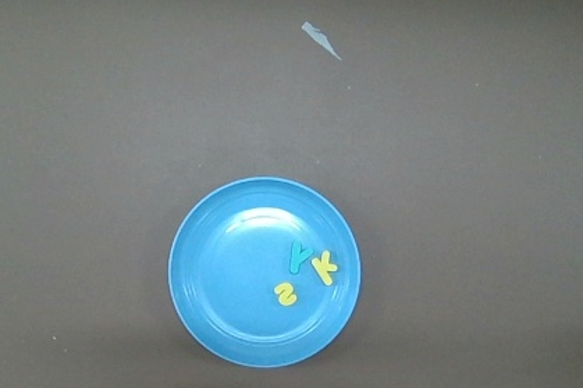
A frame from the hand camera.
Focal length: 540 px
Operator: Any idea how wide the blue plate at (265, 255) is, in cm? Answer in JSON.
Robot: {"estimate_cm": 19.6}
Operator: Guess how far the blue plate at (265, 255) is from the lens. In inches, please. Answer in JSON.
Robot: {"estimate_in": 22.5}
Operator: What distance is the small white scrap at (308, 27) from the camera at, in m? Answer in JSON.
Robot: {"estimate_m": 0.568}
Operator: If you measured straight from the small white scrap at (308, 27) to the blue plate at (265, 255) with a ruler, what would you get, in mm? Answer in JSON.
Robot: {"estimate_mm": 246}
